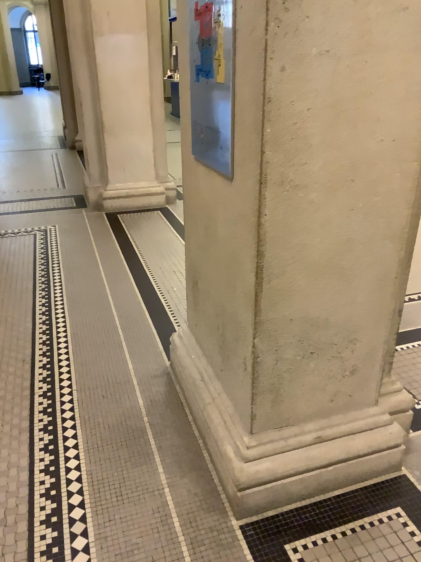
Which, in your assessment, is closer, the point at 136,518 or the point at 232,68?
the point at 232,68

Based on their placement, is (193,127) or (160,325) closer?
(193,127)

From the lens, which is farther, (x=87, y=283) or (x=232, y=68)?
(x=87, y=283)

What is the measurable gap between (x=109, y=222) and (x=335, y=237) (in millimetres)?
3611

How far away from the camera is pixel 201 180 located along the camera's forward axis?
184 cm

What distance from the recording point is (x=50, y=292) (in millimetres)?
3391

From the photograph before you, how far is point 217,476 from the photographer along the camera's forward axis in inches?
73.5

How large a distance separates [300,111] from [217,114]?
0.34 m

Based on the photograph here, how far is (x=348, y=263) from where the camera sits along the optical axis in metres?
1.53

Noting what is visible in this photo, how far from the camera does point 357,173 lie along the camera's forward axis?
1.40 meters

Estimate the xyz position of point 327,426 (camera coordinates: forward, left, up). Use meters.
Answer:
(1.77, -0.44, -0.57)

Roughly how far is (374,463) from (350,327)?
61 cm

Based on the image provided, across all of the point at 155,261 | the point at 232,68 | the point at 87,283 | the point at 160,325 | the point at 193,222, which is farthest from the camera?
the point at 155,261

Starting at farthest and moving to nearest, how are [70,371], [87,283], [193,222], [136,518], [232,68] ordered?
[87,283] → [70,371] → [193,222] → [136,518] → [232,68]

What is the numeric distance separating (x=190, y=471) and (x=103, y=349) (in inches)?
41.4

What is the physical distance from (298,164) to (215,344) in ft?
2.99

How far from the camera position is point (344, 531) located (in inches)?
65.1

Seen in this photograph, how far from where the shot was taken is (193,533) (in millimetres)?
1648

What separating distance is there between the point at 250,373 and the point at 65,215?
12.6ft

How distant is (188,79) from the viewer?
1815mm

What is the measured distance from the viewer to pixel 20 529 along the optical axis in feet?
5.52

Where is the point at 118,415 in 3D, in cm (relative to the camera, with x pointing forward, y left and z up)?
(221, 43, -66)

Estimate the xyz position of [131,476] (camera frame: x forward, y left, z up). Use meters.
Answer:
(1.88, 0.31, -0.81)
